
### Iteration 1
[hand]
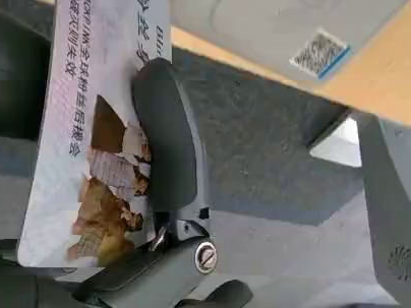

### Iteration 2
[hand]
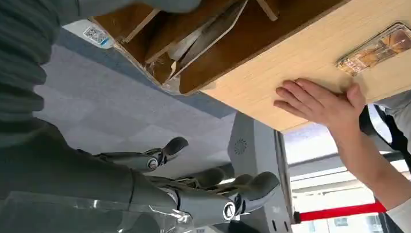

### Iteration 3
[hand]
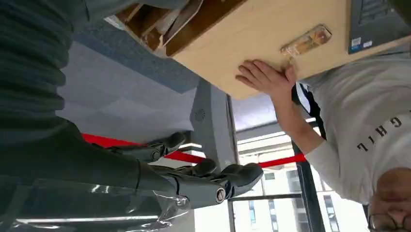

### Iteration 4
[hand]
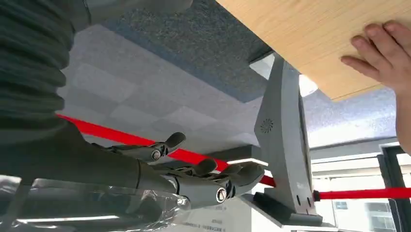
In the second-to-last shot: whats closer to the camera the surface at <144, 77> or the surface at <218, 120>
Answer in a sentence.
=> Of the surface at <144, 77> and the surface at <218, 120>, the one in front from the camera's view is the surface at <218, 120>.
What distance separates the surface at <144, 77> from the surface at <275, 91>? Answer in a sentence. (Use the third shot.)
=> The distance of the surface at <144, 77> from the surface at <275, 91> is about 1.52m.
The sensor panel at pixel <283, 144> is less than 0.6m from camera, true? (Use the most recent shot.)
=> No.
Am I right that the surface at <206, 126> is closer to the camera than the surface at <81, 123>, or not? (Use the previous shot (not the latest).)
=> Yes.
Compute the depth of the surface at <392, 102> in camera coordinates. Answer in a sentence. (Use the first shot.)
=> The surface at <392, 102> sits 0.32m from the camera.
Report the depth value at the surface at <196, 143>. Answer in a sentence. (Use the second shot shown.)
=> The distance from the camera to the surface at <196, 143> is 2.68m.
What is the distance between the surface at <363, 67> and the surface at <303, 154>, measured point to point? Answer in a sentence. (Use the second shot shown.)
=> The surface at <303, 154> lies at a distance from the surface at <363, 67> of about 2.86m.
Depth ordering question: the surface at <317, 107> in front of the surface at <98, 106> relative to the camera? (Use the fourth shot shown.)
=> Yes.
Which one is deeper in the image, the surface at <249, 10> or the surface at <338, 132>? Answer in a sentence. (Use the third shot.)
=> Of the surface at <338, 132> and the surface at <249, 10>, the one sitting further away is the surface at <338, 132>.
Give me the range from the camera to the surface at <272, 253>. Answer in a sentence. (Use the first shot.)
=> The surface at <272, 253> is at a depth of 2.15m.
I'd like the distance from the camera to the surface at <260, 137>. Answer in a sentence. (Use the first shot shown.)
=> By my estimate, the surface at <260, 137> is 1.47m from the camera.
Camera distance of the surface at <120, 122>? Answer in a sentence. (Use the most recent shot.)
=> The distance between the lens and the surface at <120, 122> is 2.75m.
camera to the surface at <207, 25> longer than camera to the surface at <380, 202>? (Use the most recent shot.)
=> No.
